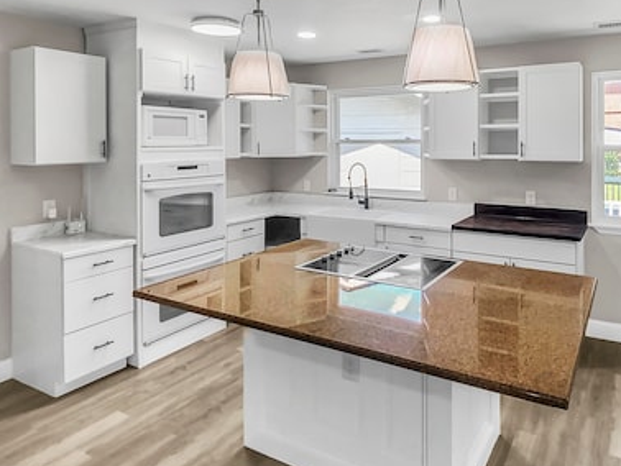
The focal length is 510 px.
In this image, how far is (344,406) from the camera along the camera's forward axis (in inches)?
92.5

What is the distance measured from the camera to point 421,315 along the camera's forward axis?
191 cm

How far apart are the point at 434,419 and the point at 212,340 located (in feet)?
8.56

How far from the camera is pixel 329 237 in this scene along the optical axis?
15.5 ft

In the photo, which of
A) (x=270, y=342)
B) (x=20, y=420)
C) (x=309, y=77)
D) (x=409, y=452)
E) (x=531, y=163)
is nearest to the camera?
(x=409, y=452)

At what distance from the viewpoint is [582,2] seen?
2821 millimetres

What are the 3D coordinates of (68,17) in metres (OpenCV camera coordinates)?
(-1.58, -1.45, 3.67)

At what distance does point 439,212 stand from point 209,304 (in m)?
2.92

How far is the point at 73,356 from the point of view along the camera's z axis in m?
3.50

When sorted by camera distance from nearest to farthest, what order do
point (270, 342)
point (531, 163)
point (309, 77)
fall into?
point (270, 342)
point (531, 163)
point (309, 77)

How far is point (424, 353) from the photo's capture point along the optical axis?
156cm

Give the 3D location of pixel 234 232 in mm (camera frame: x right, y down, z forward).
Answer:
(-632, -15, 4660)

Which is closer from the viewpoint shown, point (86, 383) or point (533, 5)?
point (533, 5)

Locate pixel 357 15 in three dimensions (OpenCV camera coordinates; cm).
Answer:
(33, -146, 336)

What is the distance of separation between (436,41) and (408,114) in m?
3.10

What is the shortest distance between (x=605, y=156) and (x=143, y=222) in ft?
11.5

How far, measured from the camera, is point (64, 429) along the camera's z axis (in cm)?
314

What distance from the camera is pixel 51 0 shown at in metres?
3.29

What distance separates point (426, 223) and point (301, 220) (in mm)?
1302

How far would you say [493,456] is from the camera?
2488 millimetres

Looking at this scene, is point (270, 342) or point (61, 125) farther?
point (61, 125)

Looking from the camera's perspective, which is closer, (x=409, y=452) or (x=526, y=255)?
(x=409, y=452)

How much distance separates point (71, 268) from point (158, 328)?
0.81 m
